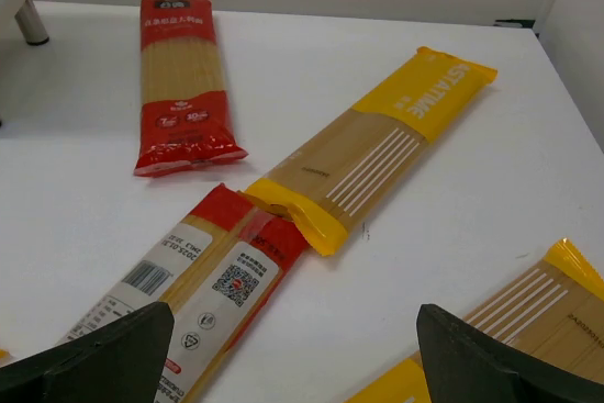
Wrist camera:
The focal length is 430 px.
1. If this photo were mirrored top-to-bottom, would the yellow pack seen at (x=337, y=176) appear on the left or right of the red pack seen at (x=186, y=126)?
right
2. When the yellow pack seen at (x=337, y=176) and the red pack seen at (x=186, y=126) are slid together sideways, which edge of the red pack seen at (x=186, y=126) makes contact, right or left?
right
